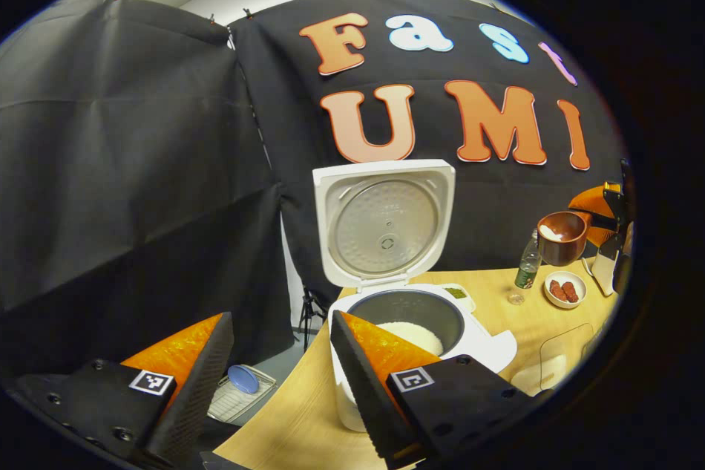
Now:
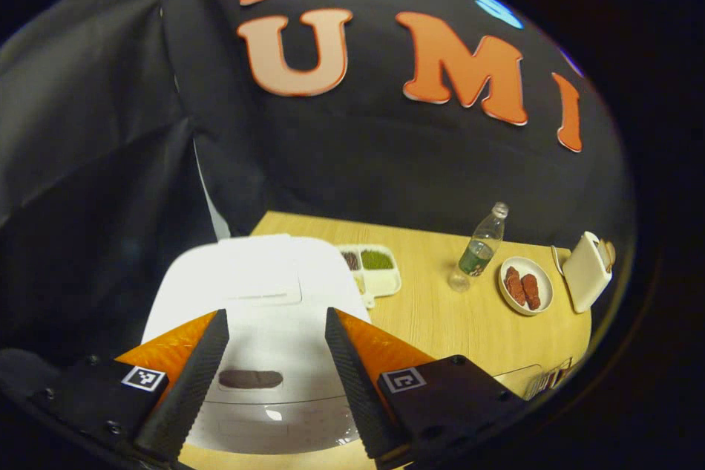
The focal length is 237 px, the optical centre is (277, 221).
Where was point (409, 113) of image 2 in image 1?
[463, 173]
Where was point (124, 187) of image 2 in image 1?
[227, 240]
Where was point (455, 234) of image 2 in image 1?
[507, 268]
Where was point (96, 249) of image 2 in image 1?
[196, 293]
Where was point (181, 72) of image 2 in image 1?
[271, 143]
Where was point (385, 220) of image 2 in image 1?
[451, 266]
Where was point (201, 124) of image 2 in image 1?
[287, 191]
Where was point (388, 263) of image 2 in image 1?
[462, 294]
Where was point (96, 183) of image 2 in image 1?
[206, 233]
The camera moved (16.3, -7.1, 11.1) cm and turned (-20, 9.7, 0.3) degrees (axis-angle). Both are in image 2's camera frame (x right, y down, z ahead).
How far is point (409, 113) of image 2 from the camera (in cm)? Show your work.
Same point in image 1: (463, 173)
Lens distortion: too large to triangulate
Estimated depth ≈ 43.1 cm
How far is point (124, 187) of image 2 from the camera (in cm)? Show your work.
Same point in image 1: (227, 240)
Lens distortion: too large to triangulate
Estimated depth ≈ 58.5 cm
